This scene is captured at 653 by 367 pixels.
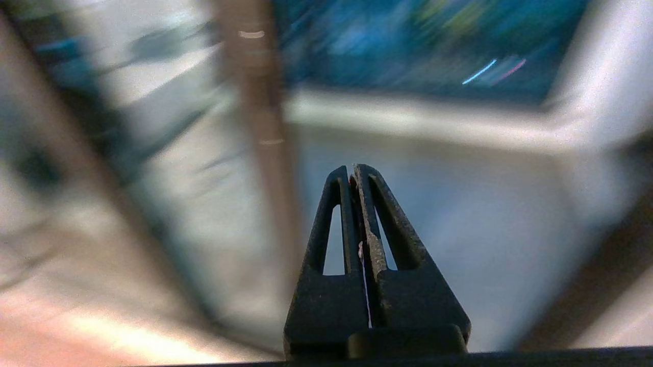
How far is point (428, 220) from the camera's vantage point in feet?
4.91

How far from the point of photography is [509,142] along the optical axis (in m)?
1.83
